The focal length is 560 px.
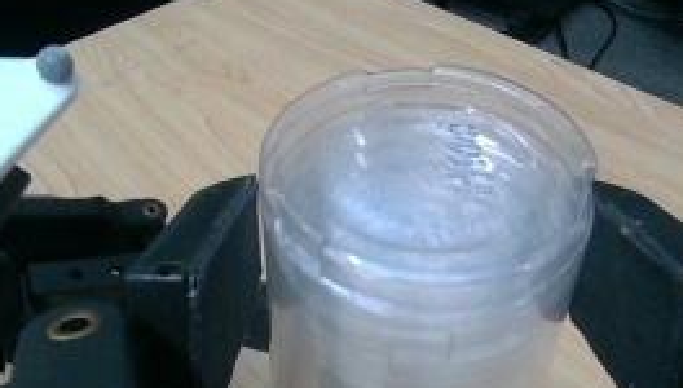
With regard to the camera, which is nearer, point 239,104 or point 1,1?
point 239,104

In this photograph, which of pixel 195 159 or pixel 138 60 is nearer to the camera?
pixel 195 159

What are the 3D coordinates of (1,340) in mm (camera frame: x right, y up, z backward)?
(-80, -35, -134)

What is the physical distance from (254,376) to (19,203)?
146mm

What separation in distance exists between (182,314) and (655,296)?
0.062 meters

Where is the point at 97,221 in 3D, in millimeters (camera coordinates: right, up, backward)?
(-68, -8, -158)

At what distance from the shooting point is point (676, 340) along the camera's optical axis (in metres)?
0.070

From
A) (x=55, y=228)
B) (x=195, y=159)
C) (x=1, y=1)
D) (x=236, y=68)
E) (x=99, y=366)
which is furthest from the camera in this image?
(x=1, y=1)

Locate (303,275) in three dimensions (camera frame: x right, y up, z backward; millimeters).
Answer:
(-5, -11, -80)

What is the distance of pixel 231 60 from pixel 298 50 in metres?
0.056

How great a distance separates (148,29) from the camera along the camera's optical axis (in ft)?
1.639

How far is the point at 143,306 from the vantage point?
0.070 metres

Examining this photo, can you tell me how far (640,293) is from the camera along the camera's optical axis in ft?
0.254

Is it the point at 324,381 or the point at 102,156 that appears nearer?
the point at 324,381

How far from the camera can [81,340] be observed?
6.4cm

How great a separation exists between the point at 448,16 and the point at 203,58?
22.0 centimetres

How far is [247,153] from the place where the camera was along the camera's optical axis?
377 mm

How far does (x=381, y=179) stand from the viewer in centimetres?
8.8

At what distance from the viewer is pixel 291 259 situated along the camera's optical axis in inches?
3.19

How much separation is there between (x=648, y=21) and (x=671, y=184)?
64.40 inches

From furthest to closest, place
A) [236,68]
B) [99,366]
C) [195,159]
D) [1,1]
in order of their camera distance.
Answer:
[1,1] > [236,68] > [195,159] > [99,366]

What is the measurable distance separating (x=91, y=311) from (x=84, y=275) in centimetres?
8.7

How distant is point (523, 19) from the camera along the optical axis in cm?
159.5
